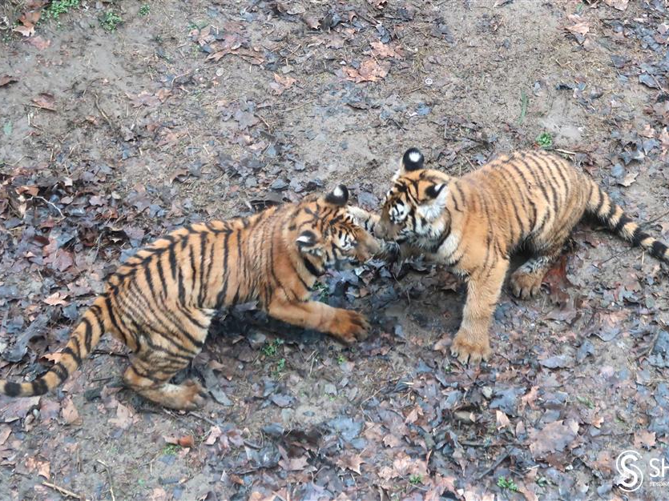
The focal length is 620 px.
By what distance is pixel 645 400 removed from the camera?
5.03 m

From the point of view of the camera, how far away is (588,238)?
6188mm

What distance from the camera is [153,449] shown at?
5.00 m

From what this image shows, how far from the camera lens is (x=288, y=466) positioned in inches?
191

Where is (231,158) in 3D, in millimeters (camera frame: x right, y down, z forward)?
(-1173, -1051, 7045)

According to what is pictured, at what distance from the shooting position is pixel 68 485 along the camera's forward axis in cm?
479

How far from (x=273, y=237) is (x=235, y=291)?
56 centimetres

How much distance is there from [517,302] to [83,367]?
4.00 metres

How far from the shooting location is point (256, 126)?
732 cm

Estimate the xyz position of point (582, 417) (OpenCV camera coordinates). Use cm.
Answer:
(201, 135, 497)

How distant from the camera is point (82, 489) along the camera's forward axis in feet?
15.7

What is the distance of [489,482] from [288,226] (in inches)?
101

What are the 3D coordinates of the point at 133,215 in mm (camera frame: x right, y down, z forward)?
(-2121, -368, 6568)

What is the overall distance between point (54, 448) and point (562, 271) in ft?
15.6

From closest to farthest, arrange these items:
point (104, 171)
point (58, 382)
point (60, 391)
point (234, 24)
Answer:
point (58, 382) → point (60, 391) → point (104, 171) → point (234, 24)

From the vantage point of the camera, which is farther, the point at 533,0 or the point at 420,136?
the point at 533,0

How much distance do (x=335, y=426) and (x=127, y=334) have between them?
1802mm

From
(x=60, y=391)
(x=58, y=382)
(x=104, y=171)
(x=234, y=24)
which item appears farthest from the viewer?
(x=234, y=24)

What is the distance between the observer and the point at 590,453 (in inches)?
187

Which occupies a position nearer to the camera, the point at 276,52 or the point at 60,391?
the point at 60,391

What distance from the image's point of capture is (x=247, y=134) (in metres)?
7.25

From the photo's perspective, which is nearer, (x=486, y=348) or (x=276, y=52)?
(x=486, y=348)

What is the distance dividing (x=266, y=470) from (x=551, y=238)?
3303 millimetres
